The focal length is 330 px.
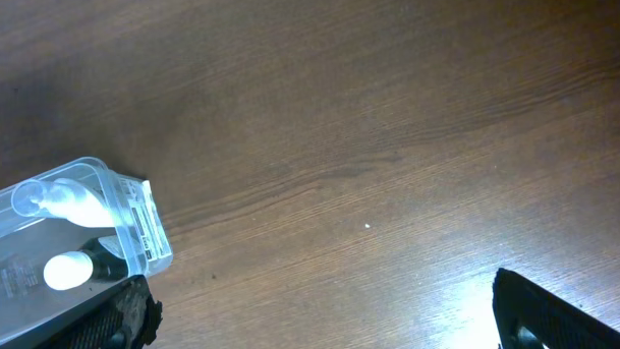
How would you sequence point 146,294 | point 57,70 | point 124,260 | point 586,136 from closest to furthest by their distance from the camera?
point 146,294 < point 124,260 < point 586,136 < point 57,70

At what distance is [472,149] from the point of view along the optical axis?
0.389m

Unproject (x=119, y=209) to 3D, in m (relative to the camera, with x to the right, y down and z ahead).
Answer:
(-0.183, 0.033, 0.315)

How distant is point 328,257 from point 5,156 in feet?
1.400

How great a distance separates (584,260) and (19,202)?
22.54 inches

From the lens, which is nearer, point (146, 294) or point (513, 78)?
point (146, 294)

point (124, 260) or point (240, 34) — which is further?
point (240, 34)

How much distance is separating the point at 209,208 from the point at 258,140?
100 mm

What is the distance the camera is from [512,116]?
39.1 cm

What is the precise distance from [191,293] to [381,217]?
0.239 m

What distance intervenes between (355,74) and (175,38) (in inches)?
9.29

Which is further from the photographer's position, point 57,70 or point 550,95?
point 57,70

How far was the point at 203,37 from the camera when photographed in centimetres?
42.0

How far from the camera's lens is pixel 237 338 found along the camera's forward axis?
37.9 cm

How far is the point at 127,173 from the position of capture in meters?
0.405

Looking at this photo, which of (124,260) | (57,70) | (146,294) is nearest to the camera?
(146,294)

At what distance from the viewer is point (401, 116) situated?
1.303 feet

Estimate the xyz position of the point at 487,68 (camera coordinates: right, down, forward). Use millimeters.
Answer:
(215, -129, 399)

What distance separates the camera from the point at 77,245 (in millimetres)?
397

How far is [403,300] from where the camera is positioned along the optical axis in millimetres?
375

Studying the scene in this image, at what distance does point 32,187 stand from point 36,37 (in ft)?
0.874

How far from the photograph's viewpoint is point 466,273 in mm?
375

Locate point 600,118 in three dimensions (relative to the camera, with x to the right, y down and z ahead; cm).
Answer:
(34.1, -6.6, 38.6)
